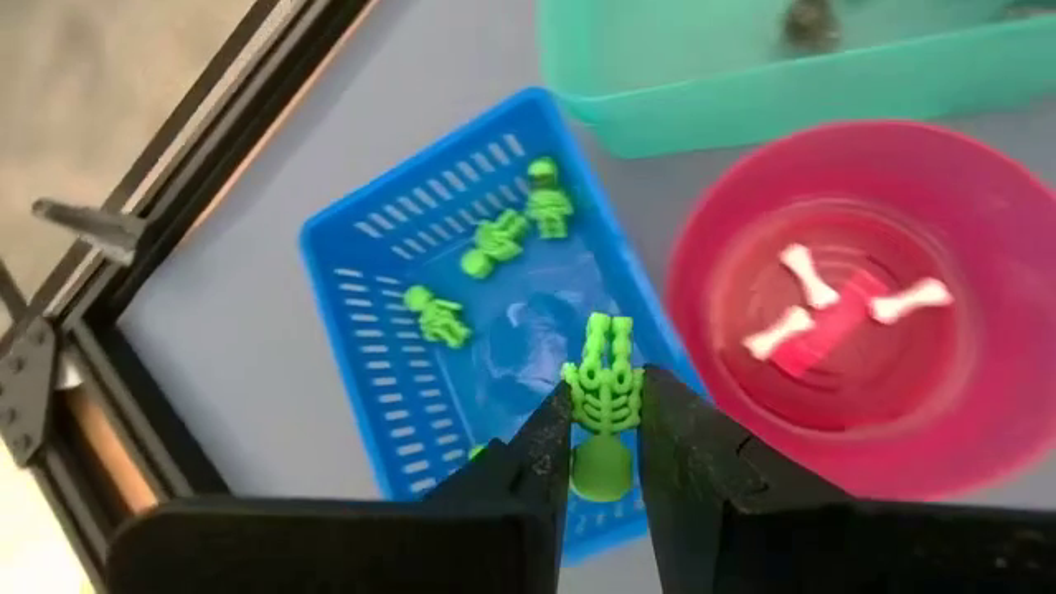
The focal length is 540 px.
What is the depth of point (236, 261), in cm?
28.9
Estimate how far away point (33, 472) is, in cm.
28.3
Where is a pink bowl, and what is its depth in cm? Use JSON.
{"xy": [914, 414], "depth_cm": 18.9}
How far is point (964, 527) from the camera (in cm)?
3.4
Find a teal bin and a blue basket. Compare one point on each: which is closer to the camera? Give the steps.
Teal bin: at (672, 106), depth ~ 18.5 cm
Blue basket: at (441, 398), depth ~ 23.5 cm
Compare the depths: 18.5 < 23.5
Answer: teal bin
